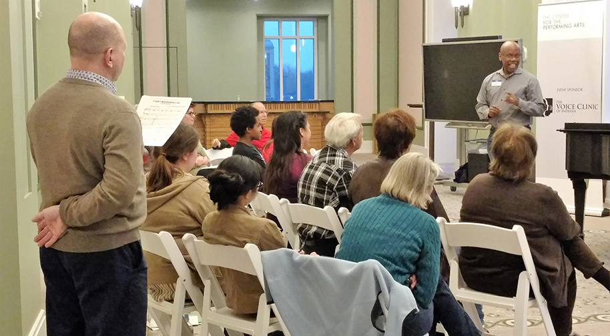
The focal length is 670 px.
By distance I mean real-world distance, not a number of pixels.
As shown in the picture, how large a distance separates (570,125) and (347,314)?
314 cm

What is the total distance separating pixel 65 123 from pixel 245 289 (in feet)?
3.17

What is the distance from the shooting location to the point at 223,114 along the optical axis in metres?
12.8

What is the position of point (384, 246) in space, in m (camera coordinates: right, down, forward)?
(0.28, 0.28, 2.36)

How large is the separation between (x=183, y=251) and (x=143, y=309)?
2.40ft

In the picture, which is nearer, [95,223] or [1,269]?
[95,223]

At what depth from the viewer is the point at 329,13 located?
1667 centimetres

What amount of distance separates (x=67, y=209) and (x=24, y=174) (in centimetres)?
121

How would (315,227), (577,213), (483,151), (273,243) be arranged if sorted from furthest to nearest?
(483,151) > (577,213) > (315,227) > (273,243)

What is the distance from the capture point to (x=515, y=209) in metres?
2.79

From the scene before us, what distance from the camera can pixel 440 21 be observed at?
1054cm

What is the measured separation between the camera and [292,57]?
57.4ft

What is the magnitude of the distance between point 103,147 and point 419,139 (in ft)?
32.3

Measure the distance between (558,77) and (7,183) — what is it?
5.46m

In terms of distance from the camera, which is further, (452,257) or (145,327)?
(452,257)

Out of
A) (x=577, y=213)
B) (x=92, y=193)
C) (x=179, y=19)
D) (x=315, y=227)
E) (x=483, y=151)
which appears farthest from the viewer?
(x=179, y=19)

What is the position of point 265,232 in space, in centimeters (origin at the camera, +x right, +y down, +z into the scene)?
(-15, 24, 253)

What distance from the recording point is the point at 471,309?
3.13 meters

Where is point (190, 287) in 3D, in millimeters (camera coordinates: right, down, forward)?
(-463, 482, 2723)

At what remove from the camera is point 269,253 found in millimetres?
2111

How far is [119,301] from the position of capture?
2.08 metres

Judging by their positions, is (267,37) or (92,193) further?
(267,37)

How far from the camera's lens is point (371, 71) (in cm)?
1281
